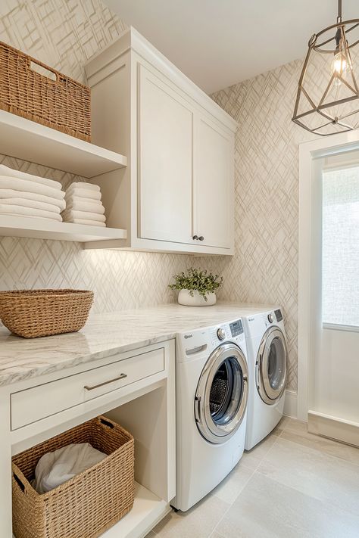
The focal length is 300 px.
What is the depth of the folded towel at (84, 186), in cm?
154.0
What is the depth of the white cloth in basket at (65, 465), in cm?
137.2
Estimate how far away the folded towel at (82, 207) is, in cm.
151.5
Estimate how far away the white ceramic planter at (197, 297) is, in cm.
235.7
